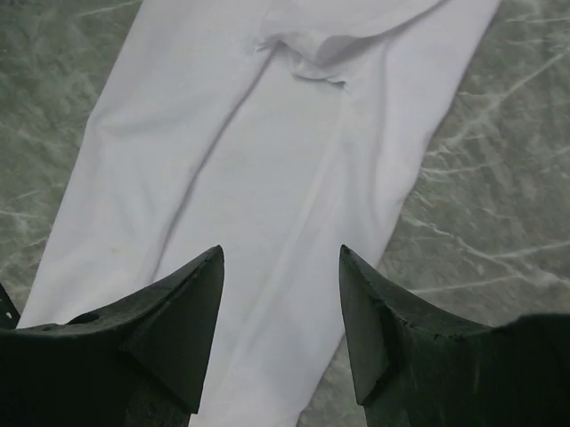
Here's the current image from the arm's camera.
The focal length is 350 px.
Relative to the end effector, the white cloth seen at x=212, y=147 falls on the left.
The distance between the lens and the white cloth is 11.4 in.
